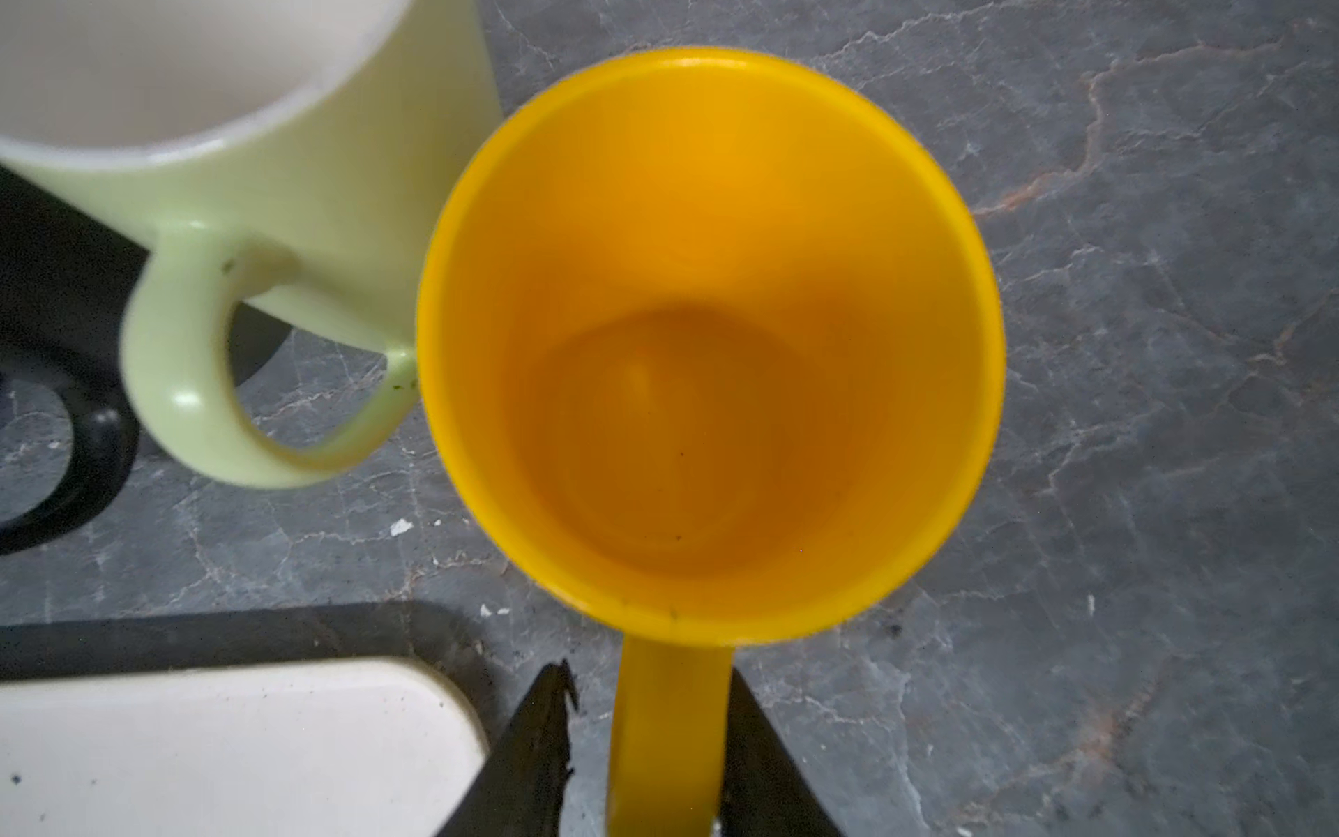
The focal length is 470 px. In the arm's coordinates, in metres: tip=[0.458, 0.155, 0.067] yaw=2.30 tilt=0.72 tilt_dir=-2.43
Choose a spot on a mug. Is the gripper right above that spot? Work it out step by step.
Mug: at (267, 137)
Going straight down, the gripper lands at: (633, 686)
Error right in the image: about -0.050 m
Error up in the image: about 0.076 m
Image right, in the arm's axes = (cos(yaw), sin(yaw)) = (cos(2.30), sin(2.30)) = (-0.666, 0.746)
Image up, in the arm's axes = (-sin(yaw), cos(yaw)) = (-0.746, -0.666)
Move = error right * image right + error up * image up = -0.050 * (-0.666, 0.746) + 0.076 * (-0.746, -0.666) = (-0.023, -0.088) m
Goal = tip + move = (0.458, 0.155) + (-0.023, -0.088) = (0.435, 0.067) m
Distance to move = sqrt((-0.023)^2 + (-0.088)^2) = 0.091 m
Lined up (within 0.02 m)? 0.091 >= 0.02, so no
